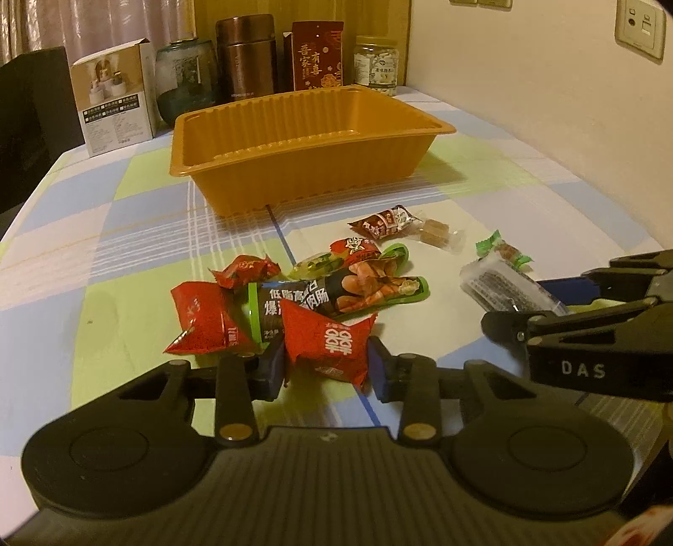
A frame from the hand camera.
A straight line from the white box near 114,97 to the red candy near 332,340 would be 528 mm long.
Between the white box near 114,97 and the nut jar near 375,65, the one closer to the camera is the white box.
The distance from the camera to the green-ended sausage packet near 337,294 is 181 mm.
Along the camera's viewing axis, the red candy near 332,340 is 146 mm out.
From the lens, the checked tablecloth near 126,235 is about 258 mm away.
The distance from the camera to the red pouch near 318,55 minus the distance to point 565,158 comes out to 120 mm.
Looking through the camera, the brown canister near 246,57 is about 458 mm away.
